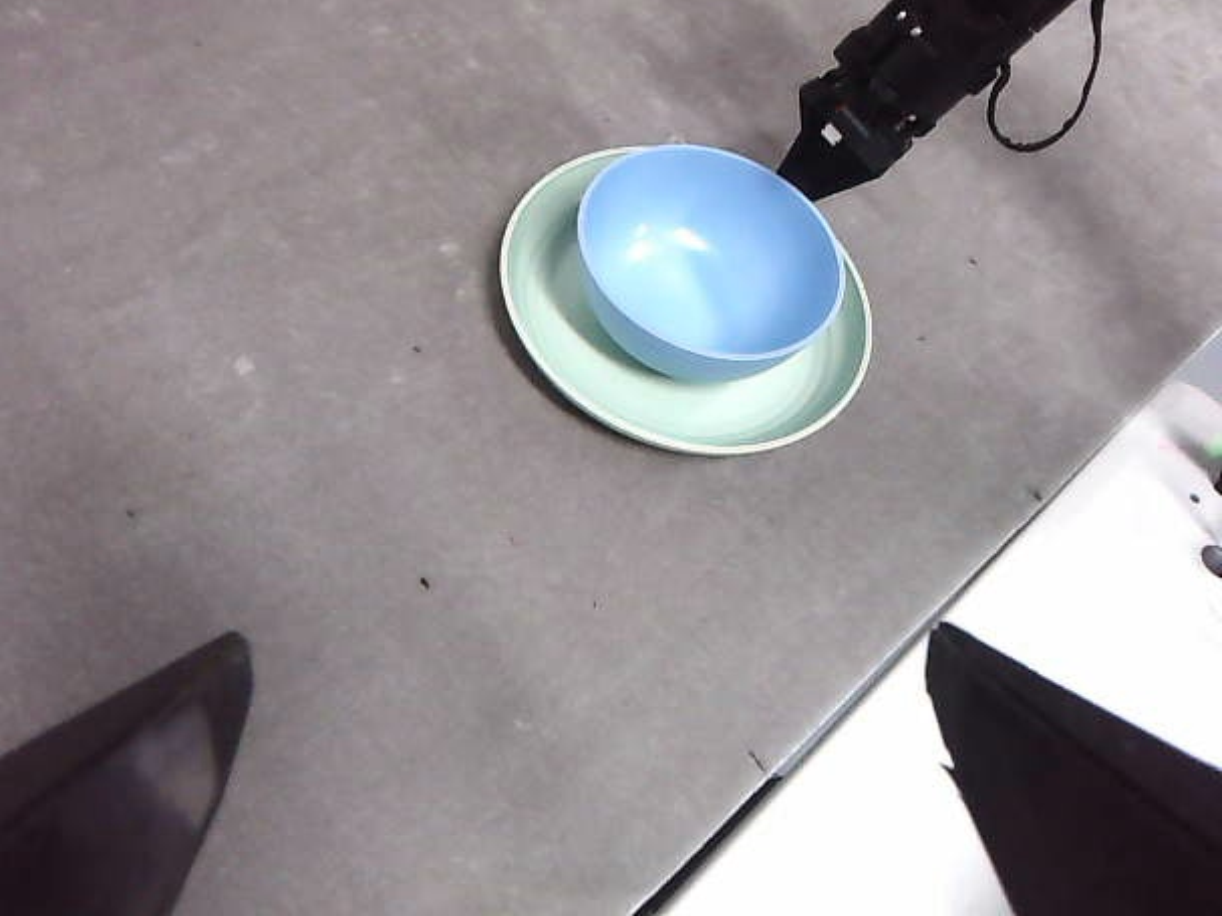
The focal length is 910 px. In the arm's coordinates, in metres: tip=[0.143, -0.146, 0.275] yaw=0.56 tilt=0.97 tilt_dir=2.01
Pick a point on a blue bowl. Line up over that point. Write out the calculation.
Blue bowl: pixel (709, 254)
Spot straight below the gripper: (478, 910)
Gap right in the image ≈ 0.107 m
Gap up in the image ≈ 0.331 m
Image right, in the arm's axes = (cos(yaw), sin(yaw)) = (cos(0.56), sin(0.56)) = (0.847, 0.531)
Image up, in the arm's axes = (-sin(yaw), cos(yaw)) = (-0.531, 0.847)
Move = gap right * image right + gap up * image up = 0.107 * (0.847, 0.531) + 0.331 * (-0.531, 0.847) = (-0.085, 0.337) m
New position = tip + move = (0.143, -0.146) + (-0.085, 0.337) = (0.058, 0.191) m
Length of the move = sqrt((-0.085)^2 + 0.337^2) = 0.348 m
Lined up before moving (within 0.02 m)? 0.348 >= 0.02, so no
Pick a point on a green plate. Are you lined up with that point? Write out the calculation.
Green plate: pixel (556, 333)
Spot straight below the gripper: (478, 910)
Gap right in the image ≈ 0.021 m
Gap up in the image ≈ 0.261 m
Image right, in the arm's axes = (cos(yaw), sin(yaw)) = (cos(0.56), sin(0.56)) = (0.847, 0.531)
Image up, in the arm's axes = (-sin(yaw), cos(yaw)) = (-0.531, 0.847)
Move = gap right * image right + gap up * image up = 0.021 * (0.847, 0.531) + 0.261 * (-0.531, 0.847) = (-0.121, 0.232) m
New position = tip + move = (0.143, -0.146) + (-0.121, 0.232) = (0.022, 0.086) m
Length of the move = sqrt((-0.121)^2 + 0.232^2) = 0.262 m
Lined up (within 0.02 m)? 0.262 >= 0.02, so no
